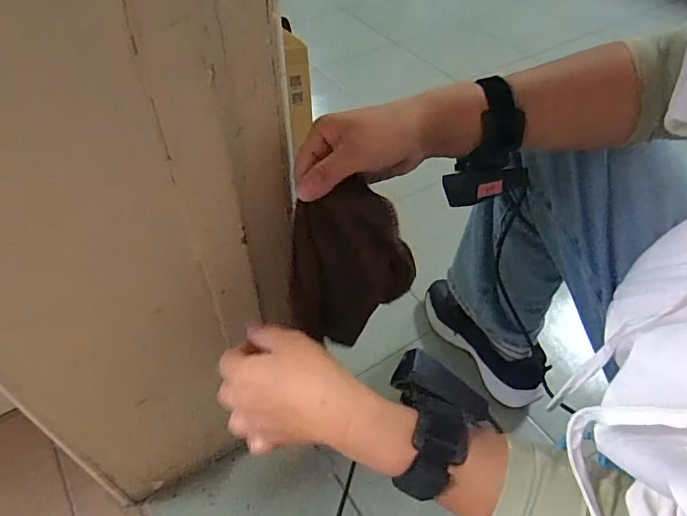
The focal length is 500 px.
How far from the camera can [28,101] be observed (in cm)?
28.8

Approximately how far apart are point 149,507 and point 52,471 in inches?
5.95

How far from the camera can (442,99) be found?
386 millimetres

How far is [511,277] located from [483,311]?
0.349ft

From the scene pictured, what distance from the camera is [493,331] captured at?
2.398 ft

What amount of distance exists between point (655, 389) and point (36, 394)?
471 mm

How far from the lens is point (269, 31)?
33.9 centimetres

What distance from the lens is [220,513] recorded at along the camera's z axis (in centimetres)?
67.6

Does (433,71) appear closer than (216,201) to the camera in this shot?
No

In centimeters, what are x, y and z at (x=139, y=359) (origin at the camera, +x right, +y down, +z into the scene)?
(-19.7, 9.7, 48.1)

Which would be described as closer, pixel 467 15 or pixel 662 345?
pixel 662 345

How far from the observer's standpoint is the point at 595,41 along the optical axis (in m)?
1.764

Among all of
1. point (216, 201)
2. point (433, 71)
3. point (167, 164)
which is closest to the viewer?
point (167, 164)

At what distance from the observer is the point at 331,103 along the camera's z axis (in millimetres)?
1546

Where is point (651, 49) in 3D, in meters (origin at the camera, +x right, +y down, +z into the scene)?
(0.241, -0.162, 0.389)

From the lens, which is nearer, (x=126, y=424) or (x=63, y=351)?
(x=63, y=351)

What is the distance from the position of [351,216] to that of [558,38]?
5.594ft

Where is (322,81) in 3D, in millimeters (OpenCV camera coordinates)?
(-62, -531, 1499)

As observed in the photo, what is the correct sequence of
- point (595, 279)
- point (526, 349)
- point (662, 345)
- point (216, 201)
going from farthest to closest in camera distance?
point (526, 349) → point (595, 279) → point (216, 201) → point (662, 345)

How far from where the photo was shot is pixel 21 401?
17.02 inches

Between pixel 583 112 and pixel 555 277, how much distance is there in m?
0.273

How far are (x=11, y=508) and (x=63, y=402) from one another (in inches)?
13.29

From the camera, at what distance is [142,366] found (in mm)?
489
